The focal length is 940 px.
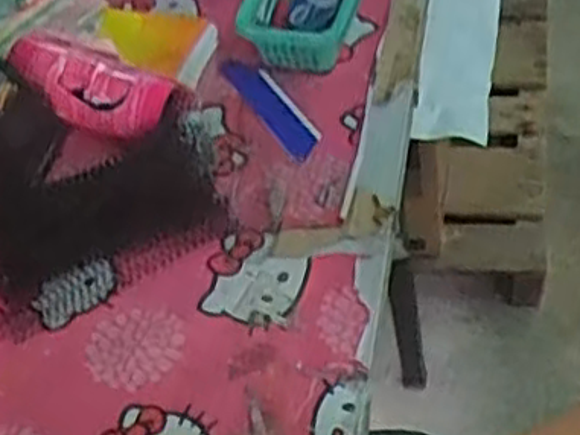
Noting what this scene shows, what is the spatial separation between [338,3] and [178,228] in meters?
0.244

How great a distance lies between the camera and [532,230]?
1.394 meters

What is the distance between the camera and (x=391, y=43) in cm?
78.8

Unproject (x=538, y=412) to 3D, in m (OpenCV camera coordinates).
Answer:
(0.367, 0.290, 1.354)

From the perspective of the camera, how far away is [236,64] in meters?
0.796

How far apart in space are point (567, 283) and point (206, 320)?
0.889m

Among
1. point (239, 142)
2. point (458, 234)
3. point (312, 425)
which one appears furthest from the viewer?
point (458, 234)

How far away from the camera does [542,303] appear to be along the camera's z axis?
4.608ft

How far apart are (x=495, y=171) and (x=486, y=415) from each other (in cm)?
39.2

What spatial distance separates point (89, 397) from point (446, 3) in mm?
866

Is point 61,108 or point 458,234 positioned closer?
point 61,108

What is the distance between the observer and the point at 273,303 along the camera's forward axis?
2.142 feet

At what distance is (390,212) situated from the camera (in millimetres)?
679

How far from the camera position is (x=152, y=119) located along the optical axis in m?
0.740

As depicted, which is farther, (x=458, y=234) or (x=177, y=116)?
(x=458, y=234)

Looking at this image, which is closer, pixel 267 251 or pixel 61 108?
pixel 267 251

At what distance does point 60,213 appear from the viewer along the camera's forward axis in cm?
72.7

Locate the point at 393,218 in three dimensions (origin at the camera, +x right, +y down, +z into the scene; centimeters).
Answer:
(7.5, 0.0, 67.8)

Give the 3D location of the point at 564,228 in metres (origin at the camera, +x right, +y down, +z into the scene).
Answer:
(0.415, 0.017, 1.390)

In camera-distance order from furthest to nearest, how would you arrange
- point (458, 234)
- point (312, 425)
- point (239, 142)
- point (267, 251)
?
1. point (458, 234)
2. point (239, 142)
3. point (267, 251)
4. point (312, 425)

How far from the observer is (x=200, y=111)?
750 millimetres

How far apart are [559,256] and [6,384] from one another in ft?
3.142

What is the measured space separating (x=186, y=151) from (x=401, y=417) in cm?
73.1
